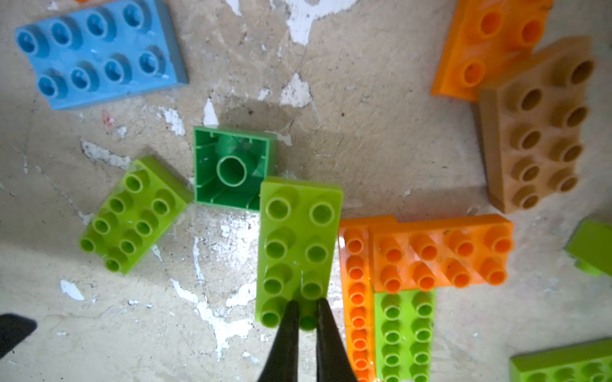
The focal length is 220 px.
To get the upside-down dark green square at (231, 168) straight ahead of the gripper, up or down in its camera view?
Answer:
up
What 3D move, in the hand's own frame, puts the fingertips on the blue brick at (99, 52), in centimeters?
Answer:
left by 8.9 centimetres, up by 9.6 centimetres, forward by 4.3 centimetres
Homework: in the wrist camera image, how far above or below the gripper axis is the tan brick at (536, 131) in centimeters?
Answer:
up by 6.9 centimetres
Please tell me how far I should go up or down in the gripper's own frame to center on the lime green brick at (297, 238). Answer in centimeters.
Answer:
up by 3.4 centimetres
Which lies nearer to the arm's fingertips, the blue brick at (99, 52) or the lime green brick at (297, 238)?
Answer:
the lime green brick
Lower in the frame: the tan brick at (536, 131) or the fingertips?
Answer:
the fingertips
